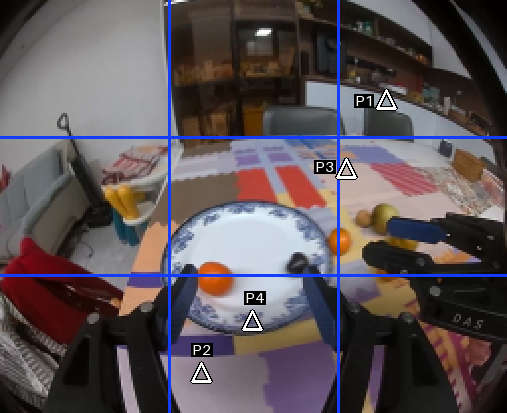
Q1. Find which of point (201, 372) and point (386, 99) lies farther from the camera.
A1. point (386, 99)

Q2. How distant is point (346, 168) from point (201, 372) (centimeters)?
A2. 49.8 cm

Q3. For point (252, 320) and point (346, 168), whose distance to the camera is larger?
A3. point (346, 168)

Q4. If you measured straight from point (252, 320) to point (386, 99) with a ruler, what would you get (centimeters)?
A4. 163.4 cm

